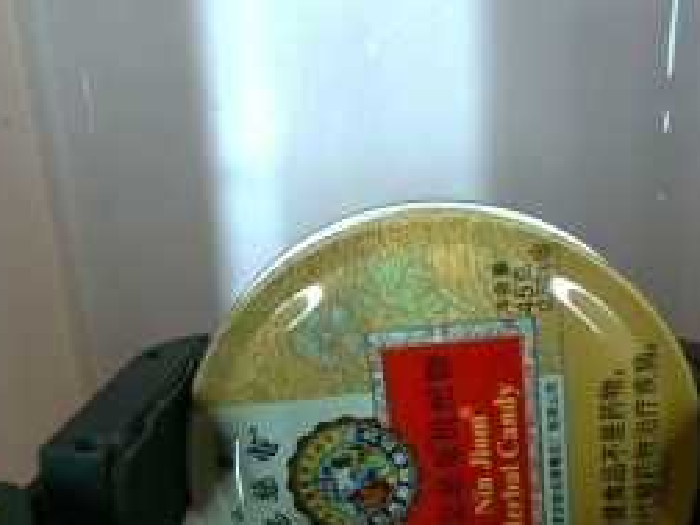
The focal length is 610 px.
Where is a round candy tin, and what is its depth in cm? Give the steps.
Location: (445, 479)
Edges: (218, 433), (698, 433)
Apparent size = 698 - 218 = 480 px
Physical size ~ 5.7 cm
Distance from the camera = focal length * physical size / apparent size = 610 * 5.7 / 480 = 7.2 cm
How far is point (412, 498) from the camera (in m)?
0.072
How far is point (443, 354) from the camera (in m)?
0.068
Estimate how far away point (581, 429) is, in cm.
7.0
